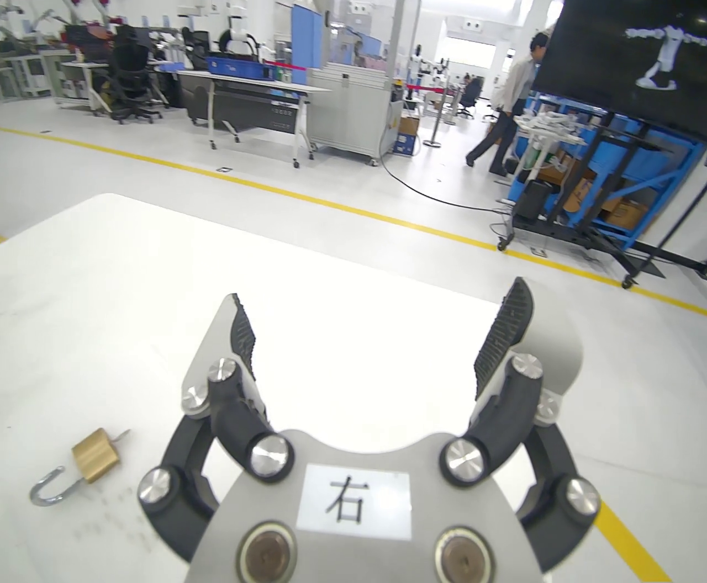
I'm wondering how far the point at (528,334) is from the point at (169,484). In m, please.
about 0.108m
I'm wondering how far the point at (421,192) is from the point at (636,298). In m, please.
about 1.978m
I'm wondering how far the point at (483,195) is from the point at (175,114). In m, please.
about 4.923m
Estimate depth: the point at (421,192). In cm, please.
about 278.1cm
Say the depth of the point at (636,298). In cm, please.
about 178.8cm
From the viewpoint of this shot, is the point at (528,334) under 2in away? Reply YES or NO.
NO
